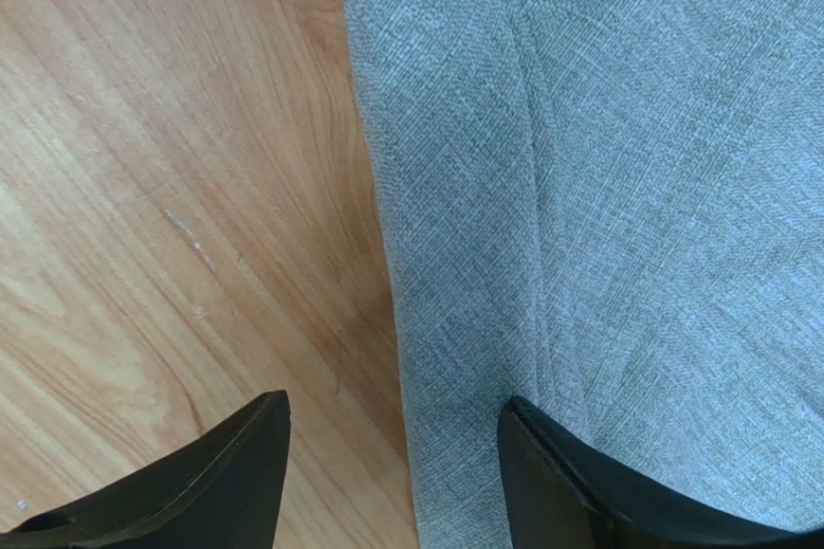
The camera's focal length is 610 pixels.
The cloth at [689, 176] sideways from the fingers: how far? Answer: Right by 8.3 cm
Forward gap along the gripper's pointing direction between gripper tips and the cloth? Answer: 6.1 cm
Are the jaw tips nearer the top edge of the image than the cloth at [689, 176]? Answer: No
